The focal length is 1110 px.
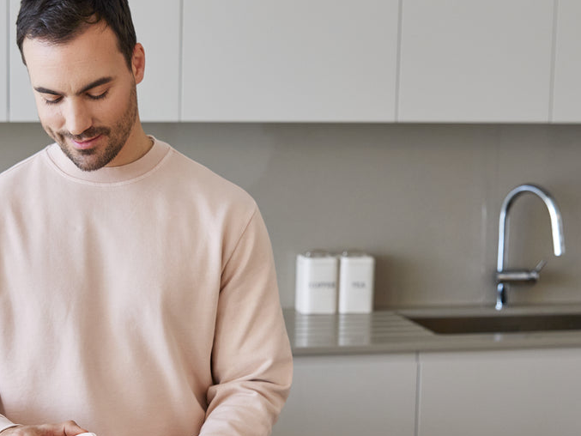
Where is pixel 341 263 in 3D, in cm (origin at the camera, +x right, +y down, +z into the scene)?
(14, 13, 316)

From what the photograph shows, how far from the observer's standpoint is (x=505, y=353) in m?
2.82

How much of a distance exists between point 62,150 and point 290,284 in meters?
1.74

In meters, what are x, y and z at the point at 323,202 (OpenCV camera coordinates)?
(0.10, -0.04, 3.27)

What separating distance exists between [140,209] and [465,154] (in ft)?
6.31

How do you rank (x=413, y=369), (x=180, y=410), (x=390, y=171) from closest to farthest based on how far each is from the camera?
(x=180, y=410) < (x=413, y=369) < (x=390, y=171)

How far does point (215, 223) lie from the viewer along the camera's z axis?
5.24 feet

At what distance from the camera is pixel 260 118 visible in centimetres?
286

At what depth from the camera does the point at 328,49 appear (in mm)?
2864

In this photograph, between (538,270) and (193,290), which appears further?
(538,270)

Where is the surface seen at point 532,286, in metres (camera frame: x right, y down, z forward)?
(0.73, 0.21, 3.41)

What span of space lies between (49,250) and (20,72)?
50.8 inches

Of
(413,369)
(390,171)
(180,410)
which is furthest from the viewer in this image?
(390,171)

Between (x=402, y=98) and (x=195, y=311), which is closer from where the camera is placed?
(x=195, y=311)

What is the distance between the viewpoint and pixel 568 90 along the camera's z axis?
3.02m

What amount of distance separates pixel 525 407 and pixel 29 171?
1.67 metres

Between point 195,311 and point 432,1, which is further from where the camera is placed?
point 432,1

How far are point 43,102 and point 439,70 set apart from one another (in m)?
1.67

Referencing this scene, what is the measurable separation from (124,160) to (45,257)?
0.59ft

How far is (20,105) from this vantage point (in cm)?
274

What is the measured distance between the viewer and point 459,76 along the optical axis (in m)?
2.95

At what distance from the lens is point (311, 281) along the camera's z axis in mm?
3100

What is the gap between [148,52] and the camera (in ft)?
9.10
